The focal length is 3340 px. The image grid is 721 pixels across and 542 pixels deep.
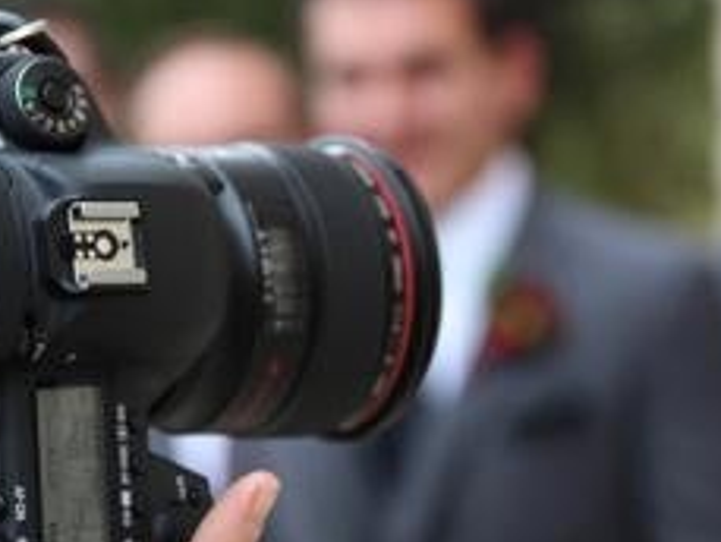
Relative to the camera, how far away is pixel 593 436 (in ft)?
13.3

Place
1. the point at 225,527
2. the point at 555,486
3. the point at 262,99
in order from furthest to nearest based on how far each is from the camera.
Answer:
the point at 262,99
the point at 555,486
the point at 225,527

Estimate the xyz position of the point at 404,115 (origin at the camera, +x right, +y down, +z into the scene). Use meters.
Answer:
(0.06, -0.20, 4.22)

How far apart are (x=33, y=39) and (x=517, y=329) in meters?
2.06

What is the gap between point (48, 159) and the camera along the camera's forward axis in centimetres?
200

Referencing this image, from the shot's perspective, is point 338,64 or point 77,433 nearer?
point 77,433

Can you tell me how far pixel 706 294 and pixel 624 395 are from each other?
16 centimetres

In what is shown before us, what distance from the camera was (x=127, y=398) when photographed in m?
2.03

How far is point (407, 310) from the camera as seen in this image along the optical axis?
2272mm

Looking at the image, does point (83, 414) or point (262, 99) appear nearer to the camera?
point (83, 414)

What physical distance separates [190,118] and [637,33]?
24.4ft

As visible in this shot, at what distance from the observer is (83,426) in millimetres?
2013

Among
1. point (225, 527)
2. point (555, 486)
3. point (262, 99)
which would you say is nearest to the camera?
point (225, 527)

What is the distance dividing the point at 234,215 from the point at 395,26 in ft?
6.82

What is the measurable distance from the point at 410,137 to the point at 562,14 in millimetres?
7542

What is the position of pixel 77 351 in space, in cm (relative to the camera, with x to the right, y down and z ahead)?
(-17, 5, 199)

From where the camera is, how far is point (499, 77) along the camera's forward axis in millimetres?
4456

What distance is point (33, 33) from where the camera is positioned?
2080 millimetres

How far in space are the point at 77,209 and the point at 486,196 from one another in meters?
2.28

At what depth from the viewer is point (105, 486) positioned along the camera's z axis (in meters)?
2.01

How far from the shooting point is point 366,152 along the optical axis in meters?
2.36

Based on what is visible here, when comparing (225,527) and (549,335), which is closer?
(225,527)

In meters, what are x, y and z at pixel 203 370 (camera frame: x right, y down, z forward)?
(-0.10, 0.06, 2.14)
